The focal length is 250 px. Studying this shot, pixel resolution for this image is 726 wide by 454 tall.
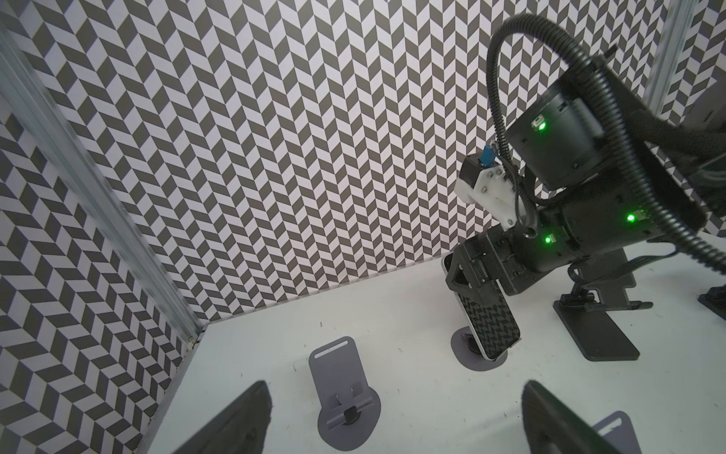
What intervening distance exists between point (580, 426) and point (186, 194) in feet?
1.938

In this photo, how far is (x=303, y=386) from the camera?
393 mm

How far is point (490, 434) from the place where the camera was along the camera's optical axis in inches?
12.00

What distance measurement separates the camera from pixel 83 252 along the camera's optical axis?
387 mm

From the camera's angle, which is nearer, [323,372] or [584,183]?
[584,183]

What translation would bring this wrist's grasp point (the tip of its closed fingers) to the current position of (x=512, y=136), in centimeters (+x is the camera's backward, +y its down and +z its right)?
(-10.1, -12.8, 9.8)

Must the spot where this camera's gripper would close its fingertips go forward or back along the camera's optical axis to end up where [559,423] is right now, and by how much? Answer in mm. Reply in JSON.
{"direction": "back", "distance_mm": 27}

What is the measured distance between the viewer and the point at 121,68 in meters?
0.371

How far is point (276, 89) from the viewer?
16.92 inches

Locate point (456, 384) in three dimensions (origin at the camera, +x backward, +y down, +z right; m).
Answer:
(-0.360, 0.186, 0.099)

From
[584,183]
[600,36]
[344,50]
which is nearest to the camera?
[584,183]

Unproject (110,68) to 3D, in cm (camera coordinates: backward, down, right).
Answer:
(-36.8, -23.7, -39.8)

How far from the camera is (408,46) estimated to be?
1.482 ft

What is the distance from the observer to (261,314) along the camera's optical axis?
1.803 feet

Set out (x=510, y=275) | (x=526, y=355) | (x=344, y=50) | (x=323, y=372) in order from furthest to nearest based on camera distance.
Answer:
(x=344, y=50) → (x=526, y=355) → (x=323, y=372) → (x=510, y=275)

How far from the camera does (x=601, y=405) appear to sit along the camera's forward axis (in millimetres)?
311

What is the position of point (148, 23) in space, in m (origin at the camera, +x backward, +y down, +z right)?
(-0.358, -0.289, -0.334)

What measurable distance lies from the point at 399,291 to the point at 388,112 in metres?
0.339

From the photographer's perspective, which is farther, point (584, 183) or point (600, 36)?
point (600, 36)

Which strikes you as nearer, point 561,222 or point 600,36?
point 561,222

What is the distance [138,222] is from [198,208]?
0.104m

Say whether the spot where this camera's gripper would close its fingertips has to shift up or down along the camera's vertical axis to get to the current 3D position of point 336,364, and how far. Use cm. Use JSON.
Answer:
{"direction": "down", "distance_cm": 8.9}

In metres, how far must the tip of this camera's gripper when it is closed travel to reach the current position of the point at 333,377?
0.248

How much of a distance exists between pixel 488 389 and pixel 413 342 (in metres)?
0.128

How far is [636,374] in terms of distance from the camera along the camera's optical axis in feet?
1.096

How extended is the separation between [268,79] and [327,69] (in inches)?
3.91

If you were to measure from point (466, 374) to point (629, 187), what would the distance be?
29.9 cm
